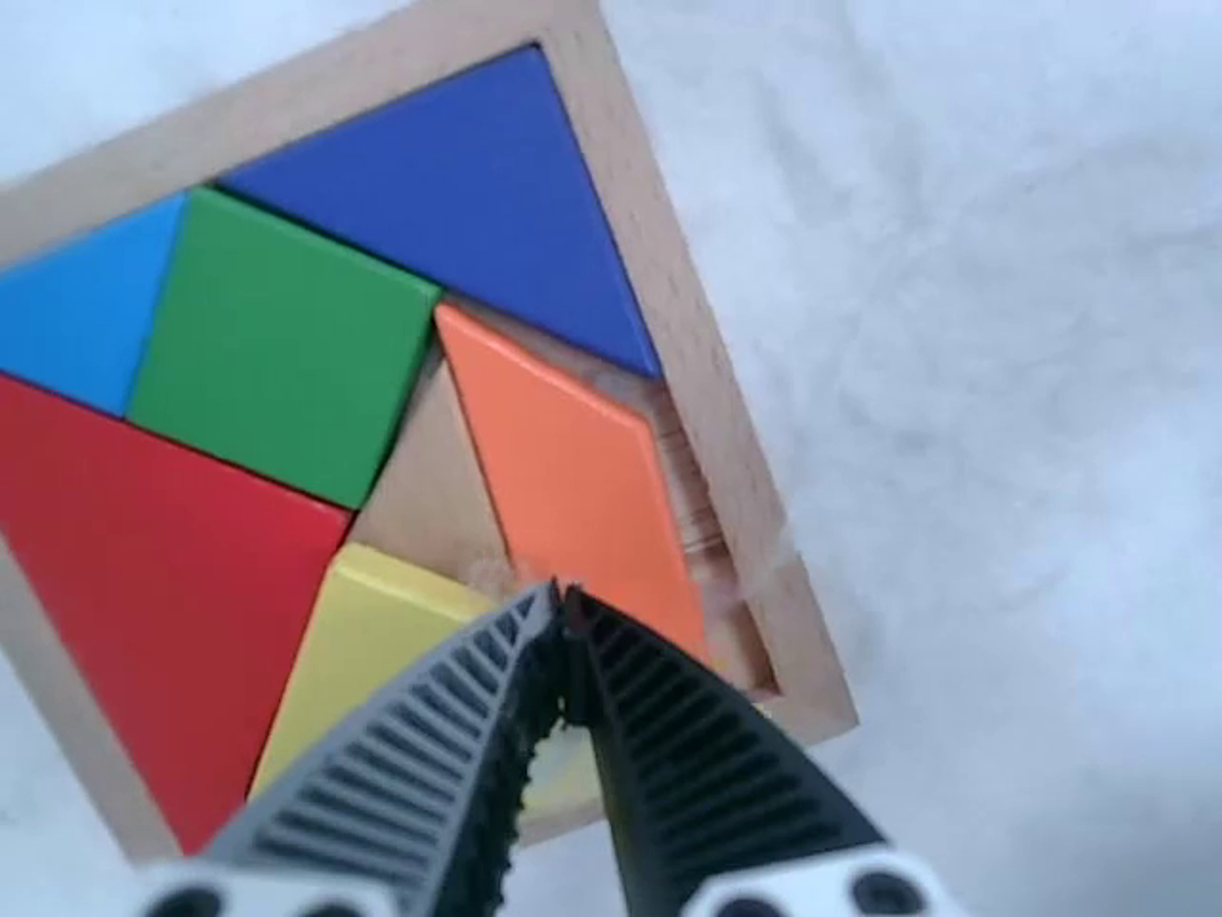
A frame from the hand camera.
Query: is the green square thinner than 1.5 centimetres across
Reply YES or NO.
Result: NO
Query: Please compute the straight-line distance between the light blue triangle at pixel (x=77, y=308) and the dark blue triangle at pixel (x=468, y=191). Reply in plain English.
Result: ~6 centimetres
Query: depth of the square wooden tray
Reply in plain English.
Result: Around 13 centimetres.
